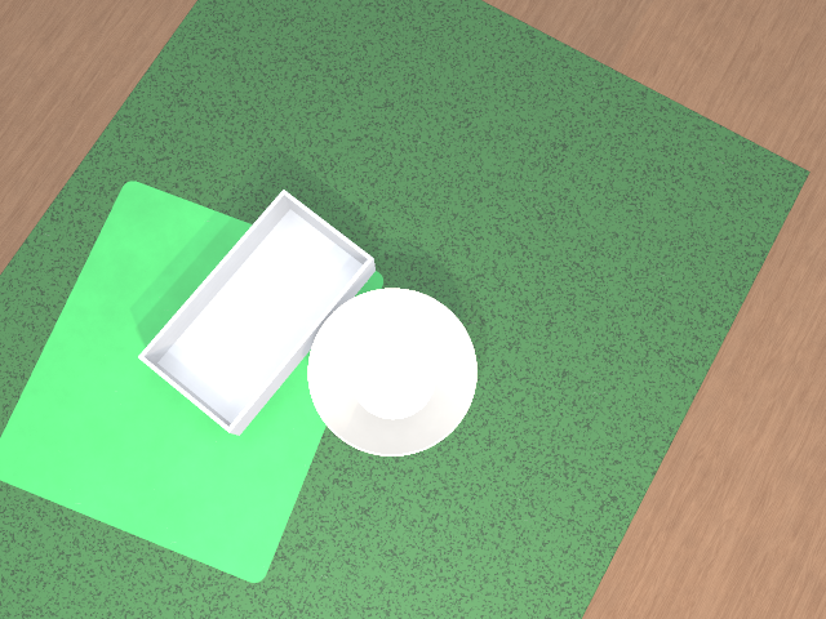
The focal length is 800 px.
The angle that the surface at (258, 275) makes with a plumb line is 90°.
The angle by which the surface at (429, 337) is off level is 51°.
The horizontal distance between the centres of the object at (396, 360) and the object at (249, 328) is 21.2cm.
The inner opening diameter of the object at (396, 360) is 23.0cm.
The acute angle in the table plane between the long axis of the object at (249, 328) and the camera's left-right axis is 52°.
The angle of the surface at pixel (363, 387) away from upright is 90°.
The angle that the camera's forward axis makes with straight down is 12°.
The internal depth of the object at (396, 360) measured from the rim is 6.6cm.
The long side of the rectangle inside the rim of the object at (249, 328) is 30.4cm.
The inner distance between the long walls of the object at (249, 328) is 15.7cm.
